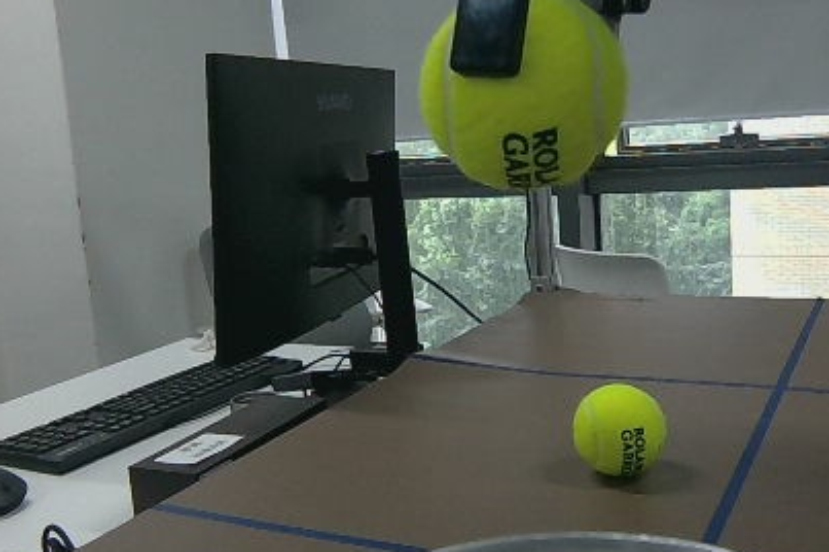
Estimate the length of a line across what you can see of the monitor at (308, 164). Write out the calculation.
Actual span ≈ 31.2 cm
Opposite edges: (305, 63), (315, 326)
Span in the image = sqrt((315 - 305)^2 + (326 - 63)^2) = 263 px
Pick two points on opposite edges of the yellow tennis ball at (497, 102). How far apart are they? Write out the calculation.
Actual span ≈ 6.3 cm
Opposite edges: (429, 123), (624, 64)
Span in the image = sqrt((624 - 429)^2 + (123 - 64)^2) = 204 px
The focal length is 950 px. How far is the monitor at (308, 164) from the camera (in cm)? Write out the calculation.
Depth = focal length * actual span / span in the image = 950 * 31.2 / 263 = 112.7 cm
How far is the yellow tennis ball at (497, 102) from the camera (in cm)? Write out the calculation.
Depth = focal length * actual span / span in the image = 950 * 6.3 / 204 = 29.3 cm
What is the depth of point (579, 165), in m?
0.295
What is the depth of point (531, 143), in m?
0.288
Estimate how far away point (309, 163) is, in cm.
112.9
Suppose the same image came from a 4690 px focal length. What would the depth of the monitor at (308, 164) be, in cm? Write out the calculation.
Depth = focal length * actual span / span in the image = 4690 * 31.2 / 263 = 556.4 cm
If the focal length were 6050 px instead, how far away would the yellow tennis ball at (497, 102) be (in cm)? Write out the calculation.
Depth = focal length * actual span / span in the image = 6050 * 6.3 / 204 = 186.8 cm
